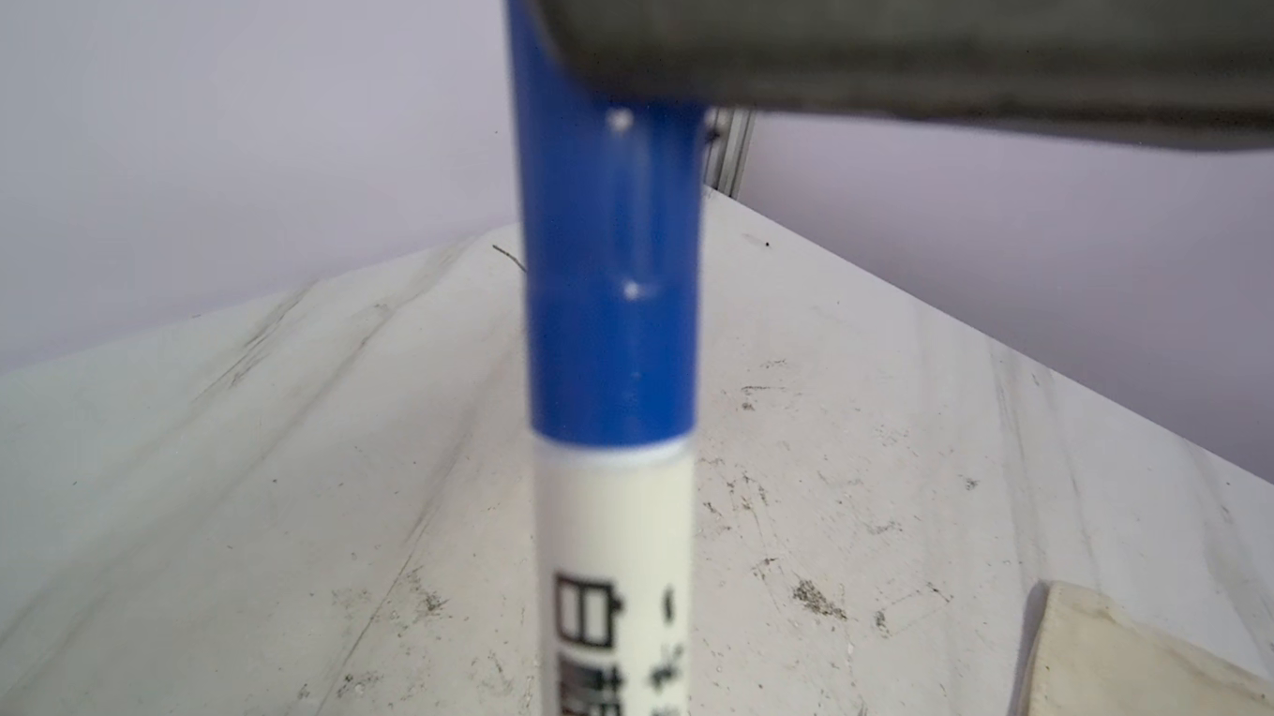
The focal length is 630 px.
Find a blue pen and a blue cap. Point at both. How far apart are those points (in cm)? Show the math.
Blue pen: at (640, 514), depth ≈ 4.7 cm
Blue cap: at (572, 167), depth ≈ 3.9 cm
Difference across the image ≈ 2.1 cm
Depth difference = 4.7 - 3.9 = 0.8 cm
Total distance = sqrt(difference across the image^2 + depth difference^2) = sqrt(2.1^2 + 0.8^2) = 2.2 cm
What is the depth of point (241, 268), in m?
0.406
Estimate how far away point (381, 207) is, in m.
0.455
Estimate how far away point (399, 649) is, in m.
0.268
